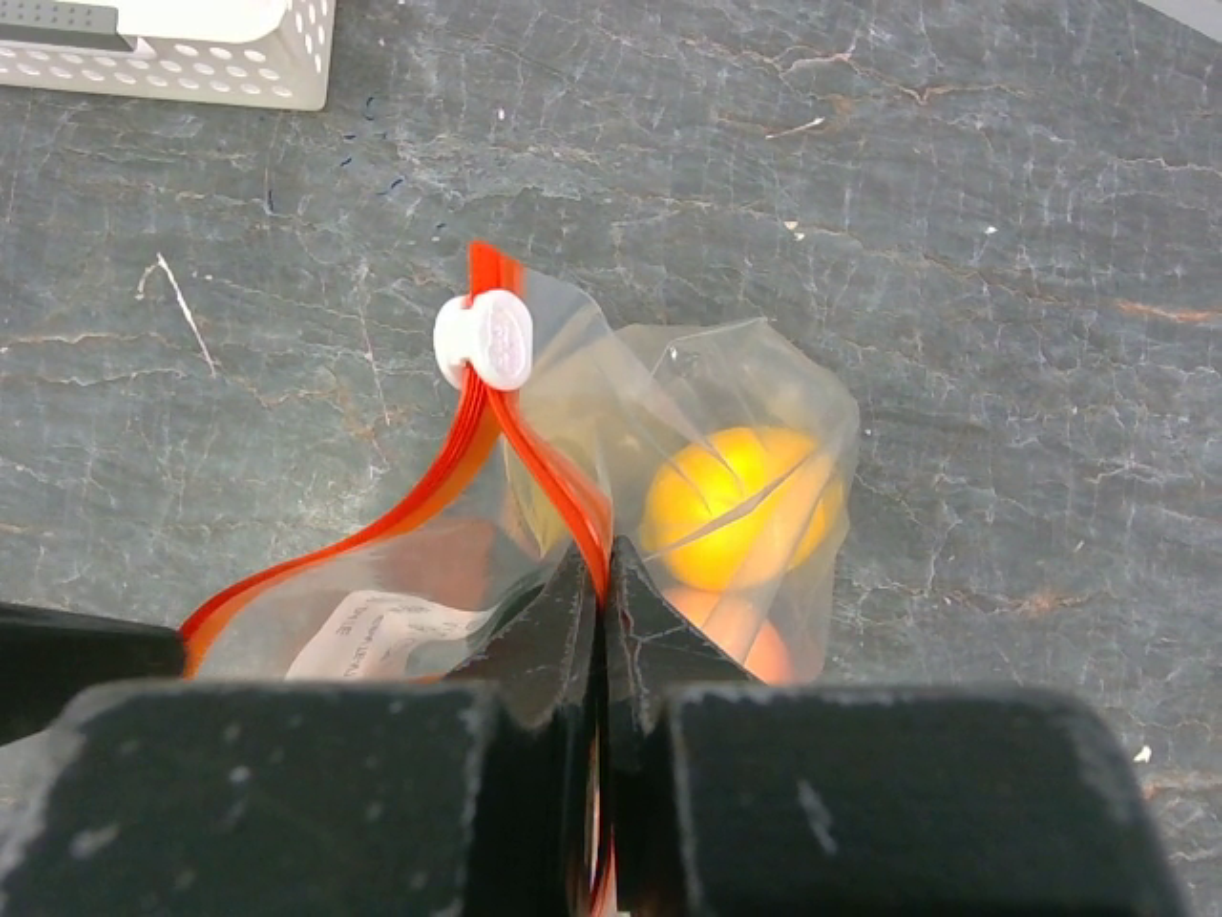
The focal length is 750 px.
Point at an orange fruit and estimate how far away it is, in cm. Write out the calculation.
Position in the image: (749, 482)
Opposite edges: (708, 440), (771, 577)
Apparent size = √((771 - 708)² + (577 - 440)²) = 151 px
True size ≈ 7.4 cm
Depth = focal length · true size / apparent size = 750 · 7.4 / 151 = 36.8 cm
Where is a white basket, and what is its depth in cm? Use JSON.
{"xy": [231, 52], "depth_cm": 32.2}
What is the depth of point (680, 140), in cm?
39.1
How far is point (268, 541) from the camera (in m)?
0.364
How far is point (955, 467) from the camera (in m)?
0.390
